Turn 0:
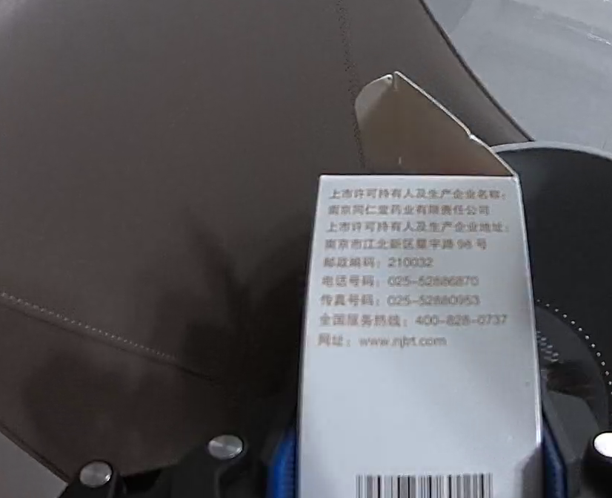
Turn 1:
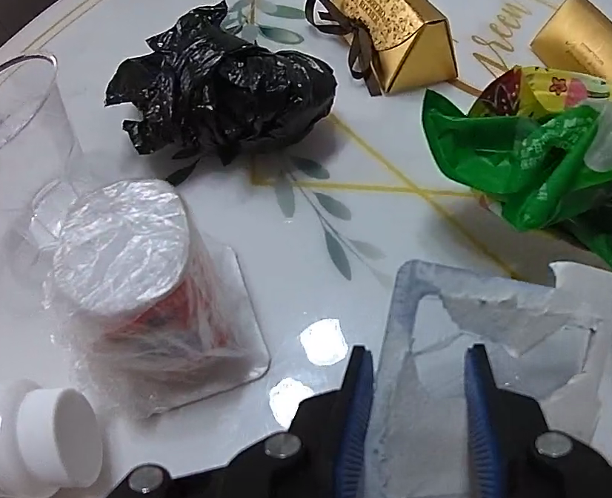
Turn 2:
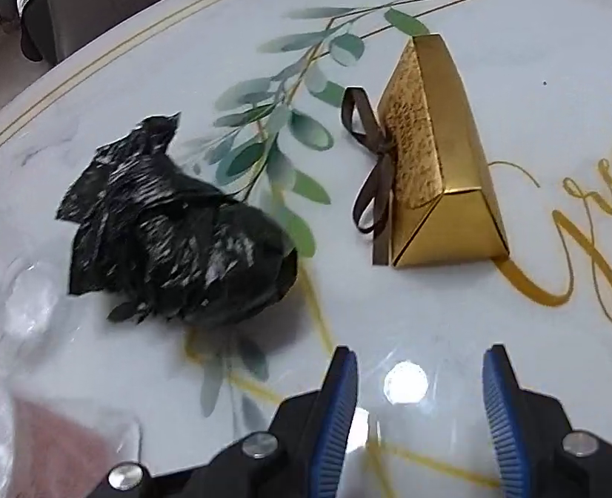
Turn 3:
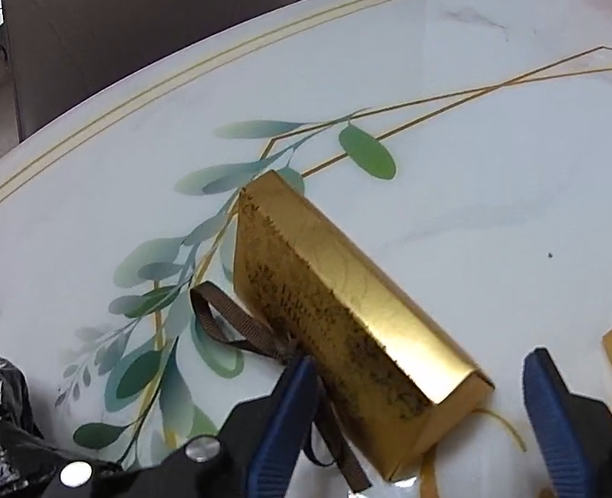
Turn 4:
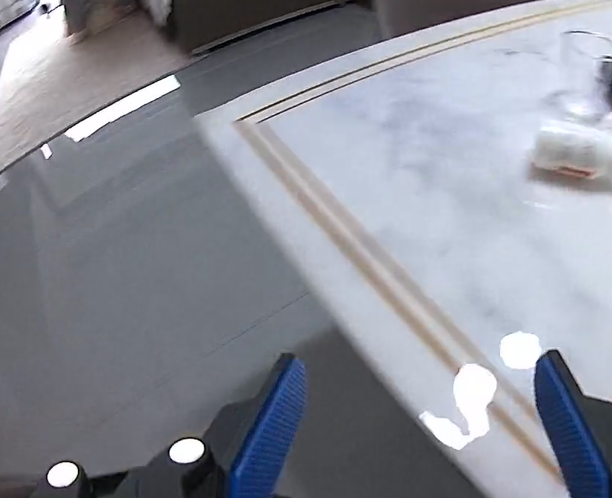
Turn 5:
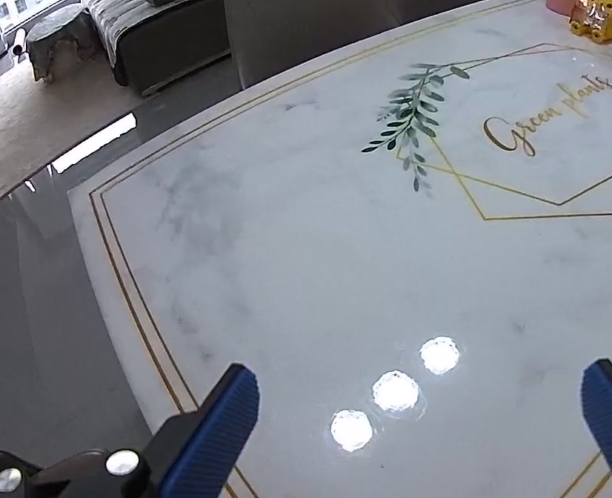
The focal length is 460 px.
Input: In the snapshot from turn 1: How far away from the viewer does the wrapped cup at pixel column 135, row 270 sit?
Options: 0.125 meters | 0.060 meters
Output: 0.125 meters
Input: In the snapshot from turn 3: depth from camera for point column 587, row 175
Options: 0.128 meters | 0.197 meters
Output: 0.197 meters
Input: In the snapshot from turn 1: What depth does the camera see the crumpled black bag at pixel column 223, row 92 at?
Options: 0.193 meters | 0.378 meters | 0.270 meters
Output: 0.193 meters
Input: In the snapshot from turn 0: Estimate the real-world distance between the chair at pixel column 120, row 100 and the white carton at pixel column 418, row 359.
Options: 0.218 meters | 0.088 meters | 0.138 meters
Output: 0.218 meters
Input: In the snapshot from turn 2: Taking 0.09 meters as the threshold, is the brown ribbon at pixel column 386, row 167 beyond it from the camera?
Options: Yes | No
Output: Yes
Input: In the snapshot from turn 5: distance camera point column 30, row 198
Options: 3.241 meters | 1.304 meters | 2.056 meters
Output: 2.056 meters
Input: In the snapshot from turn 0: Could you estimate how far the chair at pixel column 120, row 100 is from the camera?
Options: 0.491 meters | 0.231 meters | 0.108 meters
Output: 0.231 meters
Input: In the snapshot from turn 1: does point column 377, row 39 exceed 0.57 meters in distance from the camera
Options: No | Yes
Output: No
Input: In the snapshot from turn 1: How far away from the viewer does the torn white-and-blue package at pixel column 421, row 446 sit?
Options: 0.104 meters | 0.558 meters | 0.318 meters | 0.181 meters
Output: 0.104 meters
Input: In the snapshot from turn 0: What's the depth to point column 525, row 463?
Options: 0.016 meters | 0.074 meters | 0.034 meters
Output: 0.074 meters
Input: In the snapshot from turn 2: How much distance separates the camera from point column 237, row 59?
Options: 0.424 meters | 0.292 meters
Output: 0.292 meters
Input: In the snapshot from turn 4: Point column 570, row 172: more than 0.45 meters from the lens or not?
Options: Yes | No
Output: No
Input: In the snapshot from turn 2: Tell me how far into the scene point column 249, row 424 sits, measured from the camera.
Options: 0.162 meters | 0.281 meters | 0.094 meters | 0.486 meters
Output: 0.162 meters
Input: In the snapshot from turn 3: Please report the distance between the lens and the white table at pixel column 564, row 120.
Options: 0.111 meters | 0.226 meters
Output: 0.226 meters
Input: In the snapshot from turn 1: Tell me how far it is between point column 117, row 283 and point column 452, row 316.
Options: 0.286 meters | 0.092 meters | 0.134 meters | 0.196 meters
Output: 0.092 meters
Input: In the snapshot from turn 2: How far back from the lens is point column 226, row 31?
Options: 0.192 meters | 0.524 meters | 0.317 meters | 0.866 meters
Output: 0.317 meters
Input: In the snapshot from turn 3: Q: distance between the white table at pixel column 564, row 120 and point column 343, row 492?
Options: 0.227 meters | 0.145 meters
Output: 0.227 meters
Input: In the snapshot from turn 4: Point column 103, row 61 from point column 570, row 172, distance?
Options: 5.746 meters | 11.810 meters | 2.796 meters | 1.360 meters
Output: 2.796 meters
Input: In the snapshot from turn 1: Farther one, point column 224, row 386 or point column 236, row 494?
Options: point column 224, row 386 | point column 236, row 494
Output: point column 224, row 386
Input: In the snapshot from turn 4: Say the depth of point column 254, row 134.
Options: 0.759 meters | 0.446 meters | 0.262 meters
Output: 0.446 meters
